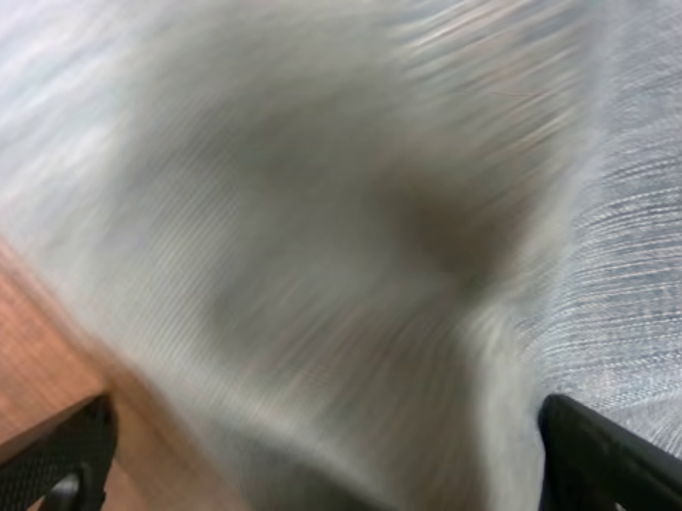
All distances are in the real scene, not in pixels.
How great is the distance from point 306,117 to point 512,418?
98 millimetres

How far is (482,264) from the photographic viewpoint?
0.385 ft

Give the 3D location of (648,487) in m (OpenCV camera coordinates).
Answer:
(0.044, 0.033, 0.065)

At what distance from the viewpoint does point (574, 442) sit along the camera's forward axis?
0.084 metres

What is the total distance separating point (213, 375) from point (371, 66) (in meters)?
0.078

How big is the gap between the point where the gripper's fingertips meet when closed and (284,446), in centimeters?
2.5

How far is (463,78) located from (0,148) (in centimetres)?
9.7

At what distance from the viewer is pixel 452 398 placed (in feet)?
0.402

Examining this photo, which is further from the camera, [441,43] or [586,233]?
[586,233]

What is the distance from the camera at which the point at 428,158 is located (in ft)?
0.354

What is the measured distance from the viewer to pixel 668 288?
13.5cm

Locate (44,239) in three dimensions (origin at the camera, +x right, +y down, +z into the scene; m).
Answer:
(-0.059, -0.003, 0.090)

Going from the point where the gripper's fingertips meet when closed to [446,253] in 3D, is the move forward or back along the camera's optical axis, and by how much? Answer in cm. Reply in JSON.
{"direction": "forward", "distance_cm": 1.9}

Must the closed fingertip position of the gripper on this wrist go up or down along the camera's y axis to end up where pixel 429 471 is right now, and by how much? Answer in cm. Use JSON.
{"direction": "down", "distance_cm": 2.5}

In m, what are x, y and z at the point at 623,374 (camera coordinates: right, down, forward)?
(0.084, 0.035, 0.137)

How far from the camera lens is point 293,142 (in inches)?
3.91

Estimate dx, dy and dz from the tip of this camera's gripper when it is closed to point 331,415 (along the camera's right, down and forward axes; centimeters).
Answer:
(0.1, 0.6, 1.9)

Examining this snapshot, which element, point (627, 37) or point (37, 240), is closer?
point (37, 240)

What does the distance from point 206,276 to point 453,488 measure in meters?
0.090

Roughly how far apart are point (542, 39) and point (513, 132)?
2.2 centimetres

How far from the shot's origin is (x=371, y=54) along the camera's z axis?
0.327ft

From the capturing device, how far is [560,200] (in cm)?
12.0

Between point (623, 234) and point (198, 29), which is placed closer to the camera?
point (198, 29)

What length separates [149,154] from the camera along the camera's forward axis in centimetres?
9.2

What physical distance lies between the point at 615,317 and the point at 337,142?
95mm
